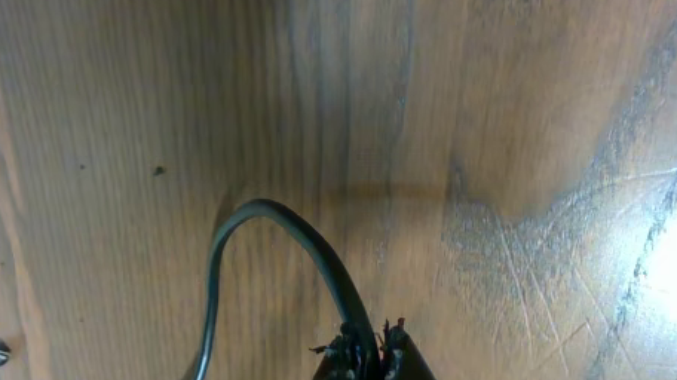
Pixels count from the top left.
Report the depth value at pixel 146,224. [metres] It's roughly 0.192 metres from the lens.
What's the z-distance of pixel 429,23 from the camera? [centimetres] It's 13.1 centimetres away.
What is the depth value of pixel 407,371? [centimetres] Its depth is about 7.4 centimetres.
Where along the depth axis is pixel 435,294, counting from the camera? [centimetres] 15.1 centimetres.
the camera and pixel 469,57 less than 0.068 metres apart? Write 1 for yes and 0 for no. 0
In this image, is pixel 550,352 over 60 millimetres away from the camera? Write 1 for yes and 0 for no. 1
